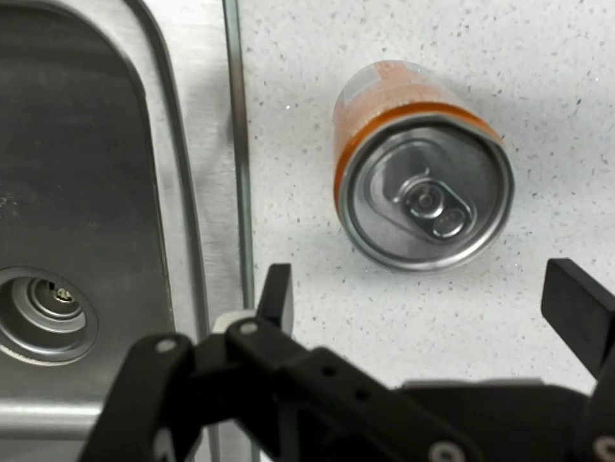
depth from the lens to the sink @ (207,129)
23.6 cm
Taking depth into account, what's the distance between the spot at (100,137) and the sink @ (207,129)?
17.9 cm
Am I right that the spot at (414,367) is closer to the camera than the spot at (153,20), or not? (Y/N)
N
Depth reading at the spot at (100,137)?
37.5 cm
